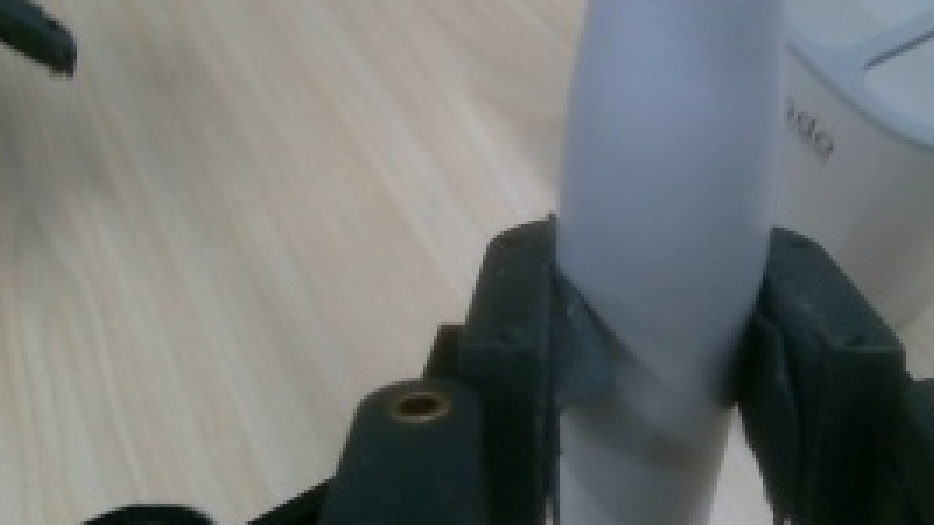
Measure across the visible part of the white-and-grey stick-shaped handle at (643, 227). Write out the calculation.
True span: about 2.4 cm
Opposite edges: (557, 220), (766, 239)
Apparent span = sqrt((766 - 557)^2 + (239 - 220)^2) = 210 px
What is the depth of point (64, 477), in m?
0.24
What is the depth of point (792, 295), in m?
0.08
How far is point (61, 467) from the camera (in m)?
0.24
